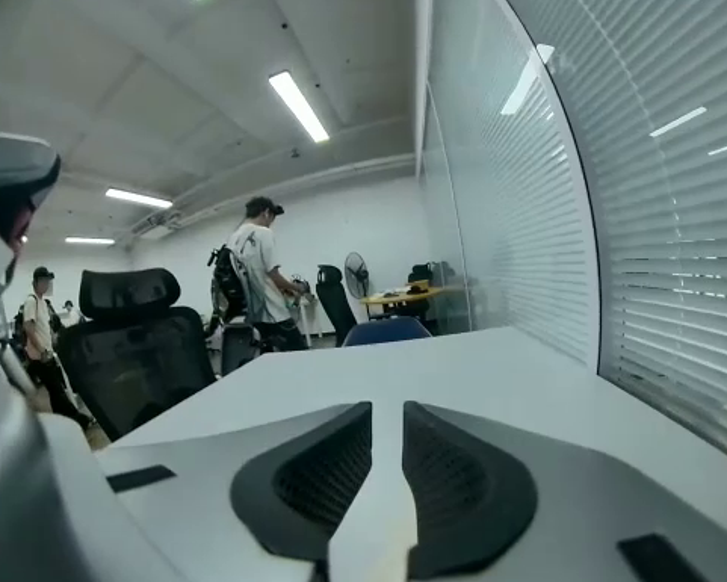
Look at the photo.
What is the distance between the camera and pixel 563,368?
=> around 36.8 cm
How far into the scene is pixel 316,147, counting from the camera?
=> around 358.3 cm
I want to know how far pixel 387,362 is from pixel 487,132.
=> around 86.5 cm
Quick one: pixel 439,207 or pixel 487,132, which is farther out from the camera?
=> pixel 439,207
I want to know how far pixel 467,392 is from the camera.
=> around 40.3 cm
